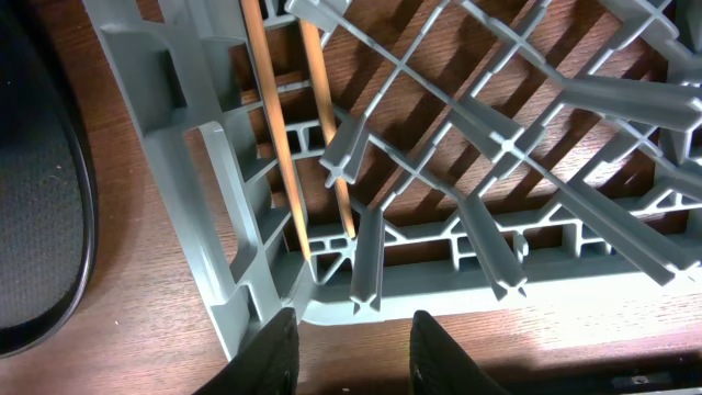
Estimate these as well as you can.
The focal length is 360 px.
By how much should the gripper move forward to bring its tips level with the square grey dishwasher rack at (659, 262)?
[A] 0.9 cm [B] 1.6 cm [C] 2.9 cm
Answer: C
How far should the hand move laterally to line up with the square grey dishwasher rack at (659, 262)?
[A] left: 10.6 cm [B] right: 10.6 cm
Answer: B
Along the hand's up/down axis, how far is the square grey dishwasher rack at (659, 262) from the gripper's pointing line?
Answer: Up: 0.1 cm.
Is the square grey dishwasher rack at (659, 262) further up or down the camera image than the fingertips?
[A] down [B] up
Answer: B
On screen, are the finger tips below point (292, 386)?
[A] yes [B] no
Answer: B
